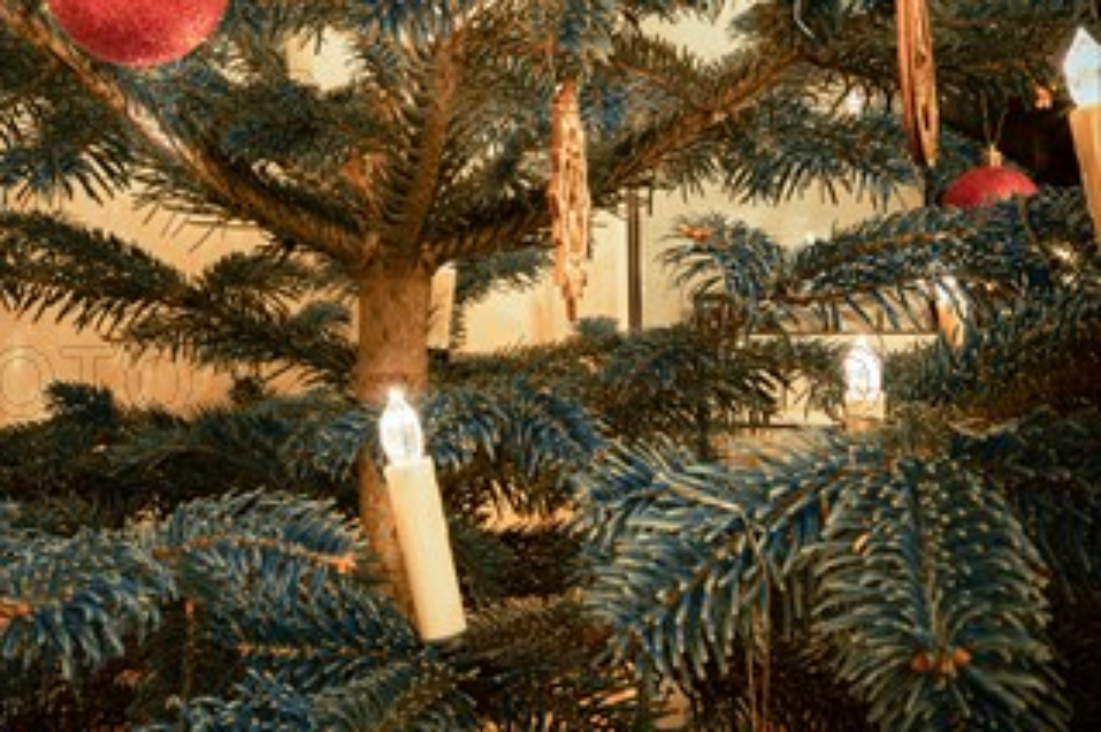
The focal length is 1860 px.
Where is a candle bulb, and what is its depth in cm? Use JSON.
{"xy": [419, 523], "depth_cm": 52.4}
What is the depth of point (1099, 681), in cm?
65.2
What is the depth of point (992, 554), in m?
0.43
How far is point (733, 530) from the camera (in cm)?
46.4
